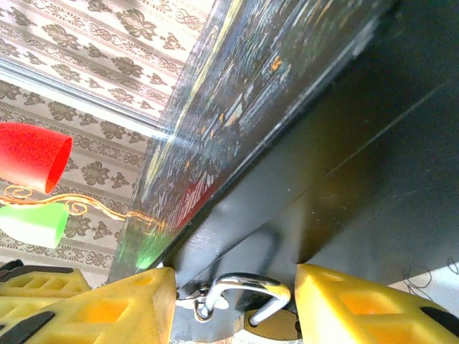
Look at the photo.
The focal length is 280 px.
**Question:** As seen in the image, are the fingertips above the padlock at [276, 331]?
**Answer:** Yes.

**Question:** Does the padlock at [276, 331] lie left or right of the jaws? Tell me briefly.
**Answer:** Right!

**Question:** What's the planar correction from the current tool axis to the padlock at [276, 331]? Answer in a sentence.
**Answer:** Move the gripper 19 mm right and 47 mm down.

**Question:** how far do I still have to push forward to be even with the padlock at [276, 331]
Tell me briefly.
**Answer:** 14 mm.

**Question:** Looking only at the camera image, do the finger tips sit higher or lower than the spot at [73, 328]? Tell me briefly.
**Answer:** The finger tips are higher in the camera image.

